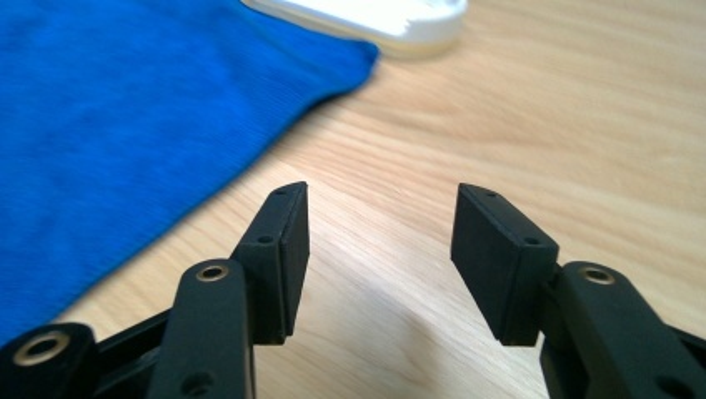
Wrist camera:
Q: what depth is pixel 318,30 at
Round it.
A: Around 24 centimeters.
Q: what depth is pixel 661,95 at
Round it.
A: Around 21 centimeters.
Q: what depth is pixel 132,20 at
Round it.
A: Around 26 centimeters.
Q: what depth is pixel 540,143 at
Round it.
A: Around 18 centimeters.
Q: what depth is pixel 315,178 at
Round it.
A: Around 17 centimeters.
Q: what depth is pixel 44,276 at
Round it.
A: Around 14 centimeters.
